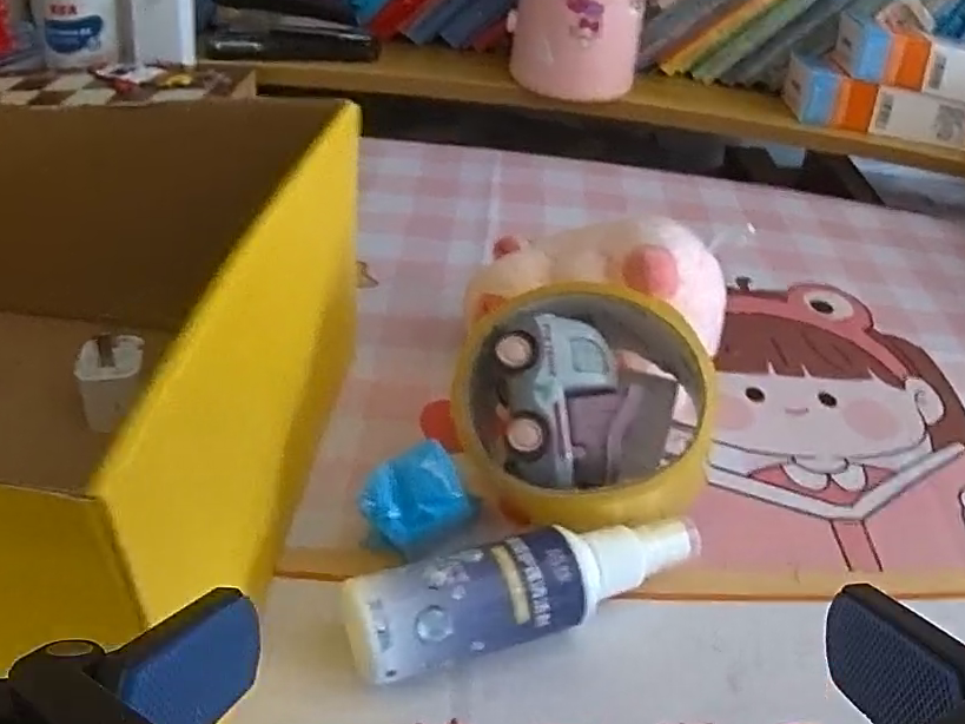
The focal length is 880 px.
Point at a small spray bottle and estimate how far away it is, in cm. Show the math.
Location: (514, 591)
Edges: (508, 537), (536, 639)
Size in the image = √((536 − 508)² + (639 − 537)²) = 106 px
Physical size ≈ 3.2 cm
Depth = focal length × physical size ÷ size in the image = 880 × 3.2 ÷ 106 = 26.6 cm
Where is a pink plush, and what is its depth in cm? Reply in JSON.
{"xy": [639, 263], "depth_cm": 33.1}
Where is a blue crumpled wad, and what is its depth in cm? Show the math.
Location: (410, 492)
Edges: (368, 525), (461, 475)
Size in the image = √((461 − 368)² + (525 − 475)²) = 106 px
Physical size ≈ 3.3 cm
Depth = focal length × physical size ÷ size in the image = 880 × 3.3 ÷ 106 = 27.4 cm
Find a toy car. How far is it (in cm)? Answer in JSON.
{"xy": [583, 397], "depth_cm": 28.8}
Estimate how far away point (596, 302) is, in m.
0.306
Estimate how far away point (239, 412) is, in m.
0.226
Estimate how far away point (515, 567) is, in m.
0.258
